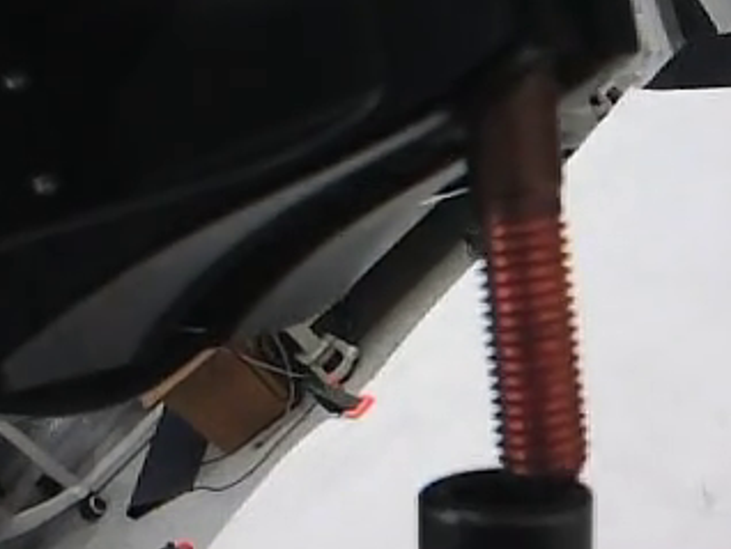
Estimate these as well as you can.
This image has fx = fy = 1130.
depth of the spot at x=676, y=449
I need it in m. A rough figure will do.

The camera is 0.50 m from the spot at x=676, y=449.

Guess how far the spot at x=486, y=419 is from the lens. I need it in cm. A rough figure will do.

The spot at x=486, y=419 sits about 62 cm away.

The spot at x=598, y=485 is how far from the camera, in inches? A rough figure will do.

Looks like 20 in.

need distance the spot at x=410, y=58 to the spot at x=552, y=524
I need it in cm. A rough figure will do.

roughly 5 cm

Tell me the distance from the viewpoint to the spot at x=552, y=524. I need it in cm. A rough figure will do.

Its depth is about 10 cm.

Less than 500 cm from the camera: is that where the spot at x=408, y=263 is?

Yes.

